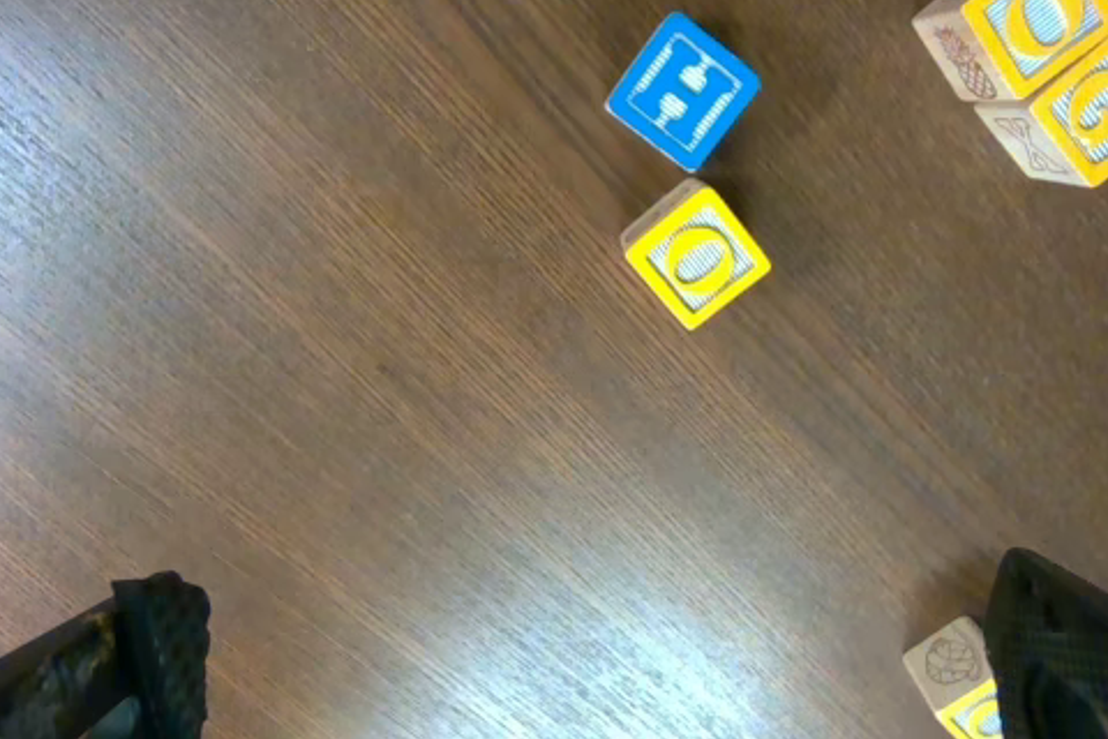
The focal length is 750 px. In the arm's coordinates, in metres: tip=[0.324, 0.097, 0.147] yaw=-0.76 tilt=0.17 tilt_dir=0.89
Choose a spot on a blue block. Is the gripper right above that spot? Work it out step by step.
Blue block: pixel (689, 88)
Where the gripper would land: (579, 314)
Gap right in the image ≈ 0.028 m
Gap up in the image ≈ 0.069 m
Image right, in the arm's axes = (cos(yaw), sin(yaw)) = (cos(-0.76), sin(-0.76)) = (0.725, -0.689)
Image up, in the arm's axes = (-sin(yaw), cos(yaw)) = (0.689, 0.725)
Move = gap right × image right + gap up × image up = 0.028 × (0.725, -0.689) + 0.069 × (0.689, 0.725) = (0.068, 0.031) m
Goal = tip + move = (0.324, 0.097) + (0.068, 0.031) = (0.392, 0.128) m
Distance to move = √(0.068² + 0.031²) = 0.075 m
Lined up (within 0.02 m)? 0.075 ≥ 0.02, so no
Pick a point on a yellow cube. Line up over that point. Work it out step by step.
Yellow cube: pixel (693, 252)
Where the gripper would land: (579, 314)
Gap right in the image ≈ 0.032 m
Gap up in the image ≈ 0.026 m
Image right, in the arm's axes = (cos(yaw), sin(yaw)) = (cos(-0.76), sin(-0.76)) = (0.725, -0.689)
Image up, in the arm's axes = (-sin(yaw), cos(yaw)) = (0.689, 0.725)
Move = gap right × image right + gap up × image up = 0.032 × (0.725, -0.689) + 0.026 × (0.689, 0.725) = (0.041, -0.003) m
Goal = tip + move = (0.324, 0.097) + (0.041, -0.003) = (0.365, 0.094) m
Distance to move = √(0.041² + (-0.003)²) = 0.041 m
Lined up already (within 0.02 m)? 0.041 ≥ 0.02, so no
